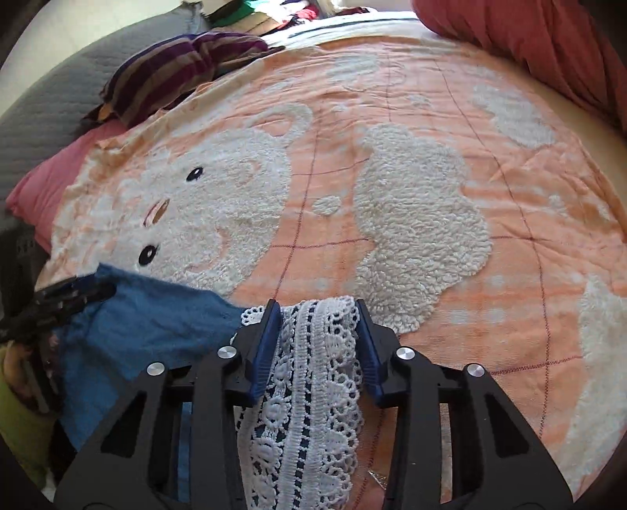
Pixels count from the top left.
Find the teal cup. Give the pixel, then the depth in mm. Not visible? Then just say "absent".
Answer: absent
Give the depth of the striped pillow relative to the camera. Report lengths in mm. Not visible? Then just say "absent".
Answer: About 478 mm from the camera.
